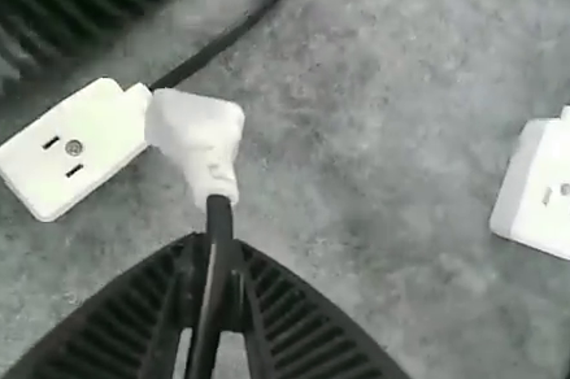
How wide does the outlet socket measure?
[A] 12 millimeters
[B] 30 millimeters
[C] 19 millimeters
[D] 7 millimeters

[B] 30 millimeters

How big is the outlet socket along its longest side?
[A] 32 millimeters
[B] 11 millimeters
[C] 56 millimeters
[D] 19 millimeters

[C] 56 millimeters

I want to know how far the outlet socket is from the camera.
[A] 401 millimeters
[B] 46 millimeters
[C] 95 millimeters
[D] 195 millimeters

[D] 195 millimeters

